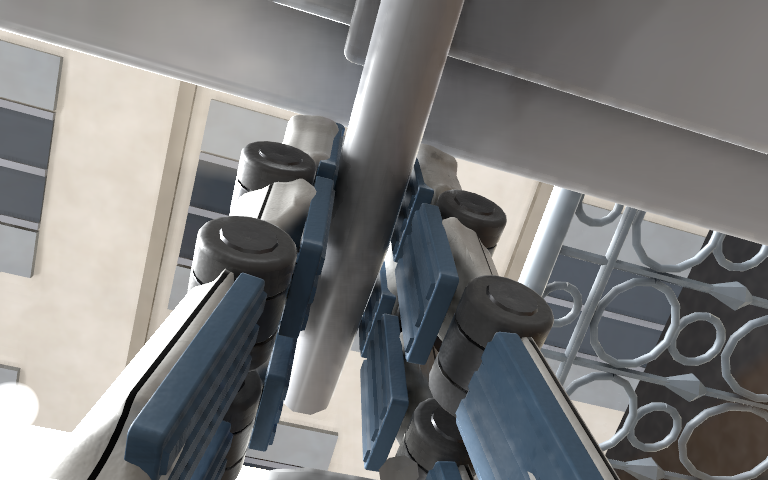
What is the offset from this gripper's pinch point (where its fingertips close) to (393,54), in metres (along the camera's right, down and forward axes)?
(0.010, -0.039, -0.026)

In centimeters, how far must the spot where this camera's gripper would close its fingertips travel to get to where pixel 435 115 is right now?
6.3

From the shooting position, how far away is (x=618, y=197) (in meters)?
0.207

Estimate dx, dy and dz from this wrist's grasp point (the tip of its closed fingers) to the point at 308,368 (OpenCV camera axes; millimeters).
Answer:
(-11, 30, 12)

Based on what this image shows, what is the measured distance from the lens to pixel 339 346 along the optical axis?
0.158m

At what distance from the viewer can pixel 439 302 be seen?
0.348 ft

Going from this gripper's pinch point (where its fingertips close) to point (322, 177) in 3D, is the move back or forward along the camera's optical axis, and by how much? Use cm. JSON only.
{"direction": "back", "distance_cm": 2.6}

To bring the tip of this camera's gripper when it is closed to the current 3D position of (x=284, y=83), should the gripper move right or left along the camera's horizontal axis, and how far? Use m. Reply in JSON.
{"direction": "left", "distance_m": 0.021}

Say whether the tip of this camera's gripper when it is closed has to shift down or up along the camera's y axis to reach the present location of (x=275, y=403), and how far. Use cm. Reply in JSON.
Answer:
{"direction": "down", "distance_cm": 2.7}

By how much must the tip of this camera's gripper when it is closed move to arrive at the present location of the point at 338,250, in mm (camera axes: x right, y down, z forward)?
(-2, -1, -10)

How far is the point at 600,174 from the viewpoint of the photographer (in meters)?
0.202

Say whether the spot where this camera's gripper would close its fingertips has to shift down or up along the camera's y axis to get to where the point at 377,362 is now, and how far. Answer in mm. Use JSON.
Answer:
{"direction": "down", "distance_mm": 22}

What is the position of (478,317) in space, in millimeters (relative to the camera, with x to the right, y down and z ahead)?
(14, 12, 97)

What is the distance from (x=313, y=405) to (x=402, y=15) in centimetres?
10.3

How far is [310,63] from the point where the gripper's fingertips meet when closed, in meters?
0.065

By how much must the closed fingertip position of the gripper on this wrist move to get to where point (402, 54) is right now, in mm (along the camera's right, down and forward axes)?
(12, -39, -27)

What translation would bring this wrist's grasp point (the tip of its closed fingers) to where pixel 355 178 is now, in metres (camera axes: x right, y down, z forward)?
(0.002, -0.016, -0.016)

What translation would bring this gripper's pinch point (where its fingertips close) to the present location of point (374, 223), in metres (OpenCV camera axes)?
(0.006, -0.007, -0.013)
